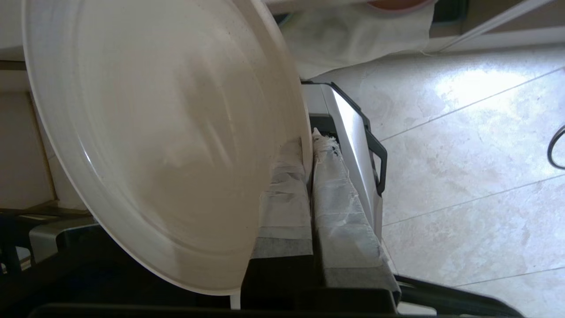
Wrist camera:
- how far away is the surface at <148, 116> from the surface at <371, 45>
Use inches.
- Somewhere around 22.0 inches.
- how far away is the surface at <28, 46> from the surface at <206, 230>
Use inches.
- Somewhere around 5.8 inches.
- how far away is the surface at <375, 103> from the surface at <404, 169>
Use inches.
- Somewhere around 10.7 inches.
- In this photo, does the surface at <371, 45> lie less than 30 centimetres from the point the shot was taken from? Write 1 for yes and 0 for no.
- 0
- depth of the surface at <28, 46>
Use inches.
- 6.2 inches from the camera.
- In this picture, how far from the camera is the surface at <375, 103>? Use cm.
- 103.8 centimetres from the camera.
